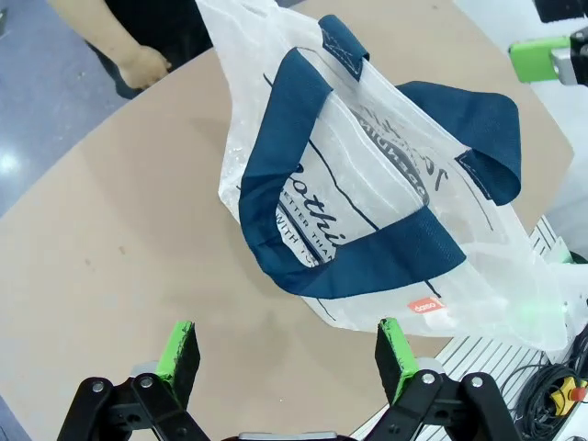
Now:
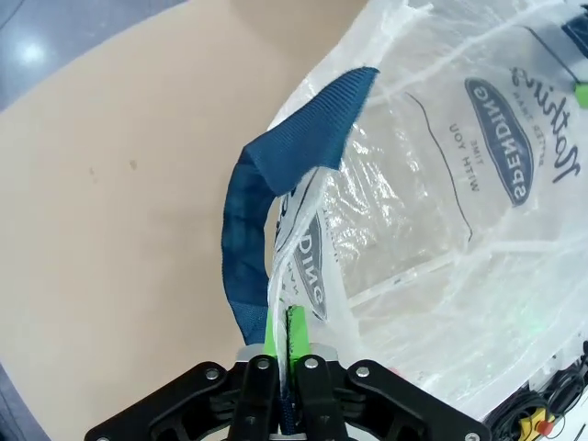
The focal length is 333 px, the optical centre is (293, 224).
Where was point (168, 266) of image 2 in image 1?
[167, 326]
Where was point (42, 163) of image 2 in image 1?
[41, 259]
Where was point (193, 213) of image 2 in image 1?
[178, 276]
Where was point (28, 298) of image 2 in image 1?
[51, 379]
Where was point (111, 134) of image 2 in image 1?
[95, 224]
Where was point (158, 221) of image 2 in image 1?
[150, 290]
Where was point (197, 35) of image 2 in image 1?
[147, 124]
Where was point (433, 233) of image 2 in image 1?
hidden
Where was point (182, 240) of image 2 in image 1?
[173, 301]
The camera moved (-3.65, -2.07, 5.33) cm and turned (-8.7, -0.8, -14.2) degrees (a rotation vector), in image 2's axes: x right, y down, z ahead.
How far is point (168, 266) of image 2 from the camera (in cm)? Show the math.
In image 1: (167, 326)
Lens distortion: too large to triangulate
Depth by eye: about 37.0 cm
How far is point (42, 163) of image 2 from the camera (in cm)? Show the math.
In image 1: (41, 259)
Lens distortion: too large to triangulate
Depth by eye: about 34.6 cm
